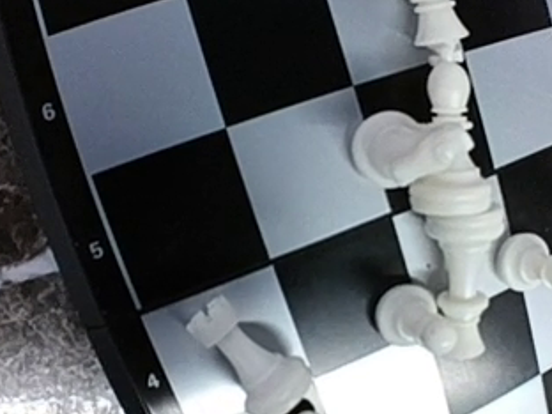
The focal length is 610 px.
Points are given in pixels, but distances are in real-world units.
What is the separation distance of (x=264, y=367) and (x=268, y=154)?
1.86 inches

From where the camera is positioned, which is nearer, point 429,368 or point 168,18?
point 168,18

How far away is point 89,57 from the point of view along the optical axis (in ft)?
0.410

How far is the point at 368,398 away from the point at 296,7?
0.323ft

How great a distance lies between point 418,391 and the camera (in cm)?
15.4

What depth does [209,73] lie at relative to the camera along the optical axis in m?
0.131

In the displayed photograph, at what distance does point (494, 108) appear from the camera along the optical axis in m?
0.149

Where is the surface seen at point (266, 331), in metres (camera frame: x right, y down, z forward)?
(-0.003, 0.029, 0.142)

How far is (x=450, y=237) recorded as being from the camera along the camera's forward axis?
0.134 meters

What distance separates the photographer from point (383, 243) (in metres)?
0.146

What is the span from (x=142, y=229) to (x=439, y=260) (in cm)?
7.4

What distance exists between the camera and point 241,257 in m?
0.138

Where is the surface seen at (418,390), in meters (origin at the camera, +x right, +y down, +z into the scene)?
(0.037, 0.049, 0.154)

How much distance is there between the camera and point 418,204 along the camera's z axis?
0.134 meters

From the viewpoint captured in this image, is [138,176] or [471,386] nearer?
[138,176]

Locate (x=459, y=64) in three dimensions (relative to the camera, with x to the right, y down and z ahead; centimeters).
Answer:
(4.6, -3.6, 14.5)

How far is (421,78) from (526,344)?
0.267ft

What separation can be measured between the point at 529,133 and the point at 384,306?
0.061 metres

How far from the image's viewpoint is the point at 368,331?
0.486ft

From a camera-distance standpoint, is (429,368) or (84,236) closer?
(84,236)

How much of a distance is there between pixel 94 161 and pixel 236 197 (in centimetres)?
3.3
